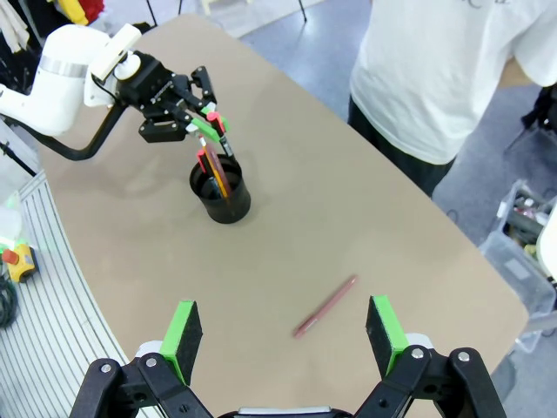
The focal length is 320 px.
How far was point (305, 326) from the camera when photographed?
470 mm

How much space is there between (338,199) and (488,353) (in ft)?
1.289

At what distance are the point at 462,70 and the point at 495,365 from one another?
0.528 m

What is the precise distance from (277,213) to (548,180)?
6.618ft

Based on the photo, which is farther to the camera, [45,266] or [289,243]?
[45,266]

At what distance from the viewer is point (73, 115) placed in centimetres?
41.6

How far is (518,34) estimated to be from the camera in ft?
1.140

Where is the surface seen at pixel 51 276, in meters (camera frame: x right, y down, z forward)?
(-0.595, 0.154, 0.671)

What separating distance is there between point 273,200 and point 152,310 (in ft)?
0.942

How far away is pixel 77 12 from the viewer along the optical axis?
1.151m

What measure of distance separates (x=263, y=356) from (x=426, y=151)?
1.881ft

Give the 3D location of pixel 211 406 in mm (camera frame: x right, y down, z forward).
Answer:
(-107, 300, 435)

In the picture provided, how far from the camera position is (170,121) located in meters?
0.398

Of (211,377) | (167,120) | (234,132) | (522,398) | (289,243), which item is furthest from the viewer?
(522,398)

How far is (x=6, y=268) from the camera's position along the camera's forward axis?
65.4 centimetres

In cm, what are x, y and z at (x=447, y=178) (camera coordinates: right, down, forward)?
(92.7, -21.8, 155.4)

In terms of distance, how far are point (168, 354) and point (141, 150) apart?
0.612 meters

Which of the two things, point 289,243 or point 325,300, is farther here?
point 289,243

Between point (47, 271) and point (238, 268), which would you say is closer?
point (238, 268)

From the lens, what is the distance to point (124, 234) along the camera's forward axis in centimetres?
55.4

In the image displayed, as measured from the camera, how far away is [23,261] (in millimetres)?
636

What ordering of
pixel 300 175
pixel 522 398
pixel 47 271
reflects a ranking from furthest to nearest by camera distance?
pixel 522 398 → pixel 47 271 → pixel 300 175

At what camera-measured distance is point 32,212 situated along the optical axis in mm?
744
